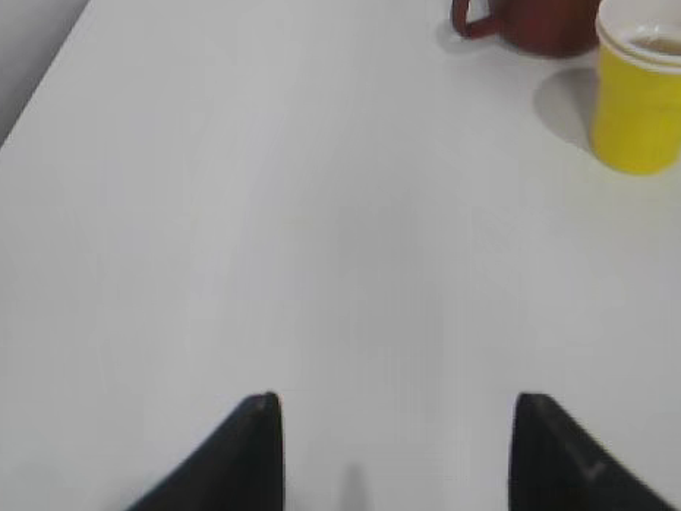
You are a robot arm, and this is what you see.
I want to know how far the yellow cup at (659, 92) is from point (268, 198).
Straight-line distance, the yellow cup at (659, 92) to point (268, 198): 0.208 m.
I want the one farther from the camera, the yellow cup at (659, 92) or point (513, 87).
Of the pair the yellow cup at (659, 92) and point (513, 87), the one farther out is point (513, 87).
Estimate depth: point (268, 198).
Point (268, 198) is at a depth of 0.402 m.
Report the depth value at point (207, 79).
Point (207, 79) sits 0.478 m from the camera.
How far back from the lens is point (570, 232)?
The distance between the lens and point (570, 232) is 0.367 m.
